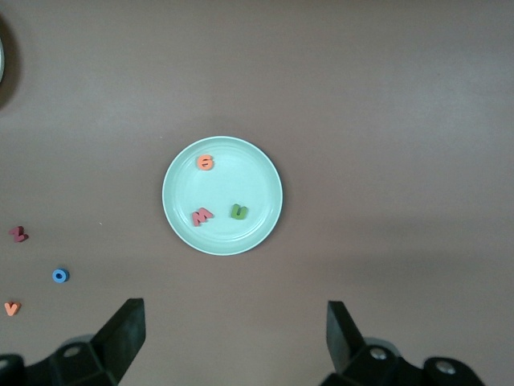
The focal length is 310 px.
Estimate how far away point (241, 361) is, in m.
0.578
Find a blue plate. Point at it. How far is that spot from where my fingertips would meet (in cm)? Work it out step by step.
Where the fingertips would meet: at (238, 307), depth: about 16.4 cm
Blue plate: at (243, 178), depth: about 52.4 cm
Ahead = object depth - fingertip depth = 52.4 - 16.4 = 36.0 cm
Right of the fingertips: about -1.5 cm
Down from the fingertips: about -8.5 cm
Straight-line distance = sqrt(ahead^2 + right^2 + down^2) = sqrt(36.0^2 + (-1.5)^2 + (-8.5)^2) = 37.0 cm
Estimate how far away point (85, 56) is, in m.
0.511
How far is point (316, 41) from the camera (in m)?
0.500
